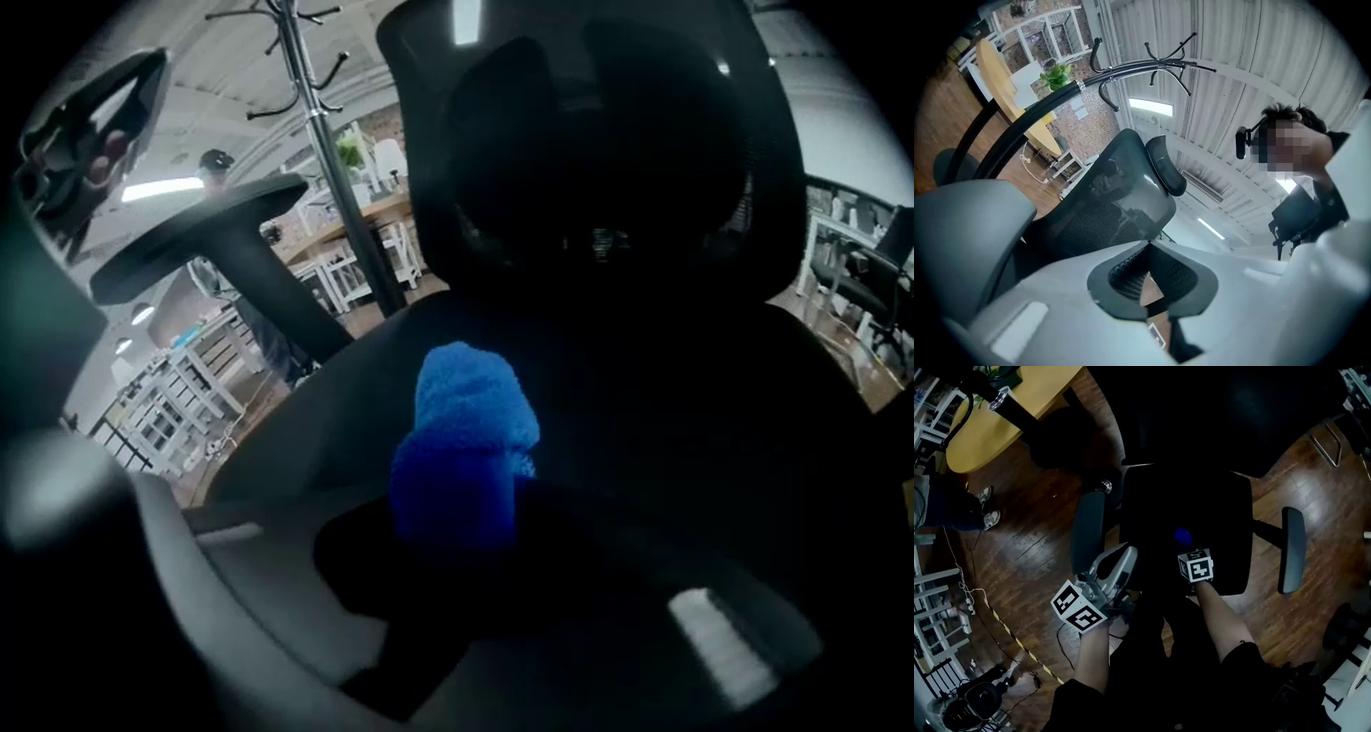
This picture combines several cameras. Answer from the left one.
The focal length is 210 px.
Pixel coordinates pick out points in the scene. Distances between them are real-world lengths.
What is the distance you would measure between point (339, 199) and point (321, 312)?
0.341 m

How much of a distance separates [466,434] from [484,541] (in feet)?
0.126

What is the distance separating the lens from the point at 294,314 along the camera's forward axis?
204mm

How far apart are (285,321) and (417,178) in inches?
9.22

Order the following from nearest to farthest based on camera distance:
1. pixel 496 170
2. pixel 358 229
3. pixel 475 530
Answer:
1. pixel 475 530
2. pixel 496 170
3. pixel 358 229

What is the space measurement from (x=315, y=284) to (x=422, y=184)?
305.4 centimetres

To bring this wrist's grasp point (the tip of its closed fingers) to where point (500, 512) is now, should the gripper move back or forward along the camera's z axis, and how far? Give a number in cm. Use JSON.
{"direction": "back", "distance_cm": 4.2}

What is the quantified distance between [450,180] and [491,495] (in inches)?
11.52

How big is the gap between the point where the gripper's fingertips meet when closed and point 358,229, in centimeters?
51.9

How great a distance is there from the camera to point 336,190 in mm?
355

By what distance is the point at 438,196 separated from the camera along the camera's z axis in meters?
0.226

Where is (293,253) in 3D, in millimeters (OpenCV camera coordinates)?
(-554, -369, 574)

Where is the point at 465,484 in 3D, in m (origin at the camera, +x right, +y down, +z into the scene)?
(0.002, 0.040, 0.066)

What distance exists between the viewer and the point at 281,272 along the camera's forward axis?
0.603 ft

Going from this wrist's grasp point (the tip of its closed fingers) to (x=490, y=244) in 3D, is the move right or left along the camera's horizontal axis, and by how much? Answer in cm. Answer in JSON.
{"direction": "right", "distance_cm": 4.8}

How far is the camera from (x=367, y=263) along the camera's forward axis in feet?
1.518

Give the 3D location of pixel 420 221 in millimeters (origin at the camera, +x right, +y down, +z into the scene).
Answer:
(-52, -193, 262)

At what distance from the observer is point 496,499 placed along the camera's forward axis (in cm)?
6.5

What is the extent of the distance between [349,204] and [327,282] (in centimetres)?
267.9

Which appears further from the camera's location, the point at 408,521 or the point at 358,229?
the point at 358,229

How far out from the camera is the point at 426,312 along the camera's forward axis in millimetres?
280

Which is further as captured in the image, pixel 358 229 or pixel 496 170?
pixel 358 229

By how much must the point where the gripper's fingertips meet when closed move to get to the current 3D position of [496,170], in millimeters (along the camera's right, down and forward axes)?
(46, -256, 72)

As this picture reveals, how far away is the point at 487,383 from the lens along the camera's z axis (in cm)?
8.5

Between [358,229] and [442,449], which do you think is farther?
[358,229]

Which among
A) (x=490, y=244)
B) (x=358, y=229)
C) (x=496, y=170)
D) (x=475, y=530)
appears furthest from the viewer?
(x=358, y=229)

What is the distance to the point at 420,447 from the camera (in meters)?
0.070
